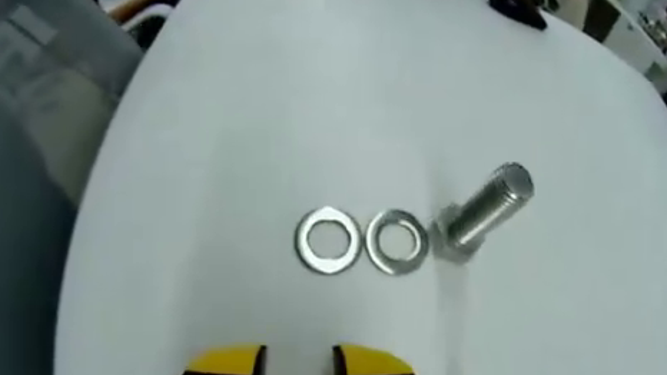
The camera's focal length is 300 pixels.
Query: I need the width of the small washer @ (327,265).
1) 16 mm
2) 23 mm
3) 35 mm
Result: 3
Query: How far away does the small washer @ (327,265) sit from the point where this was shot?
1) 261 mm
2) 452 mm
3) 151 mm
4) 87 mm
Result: 3
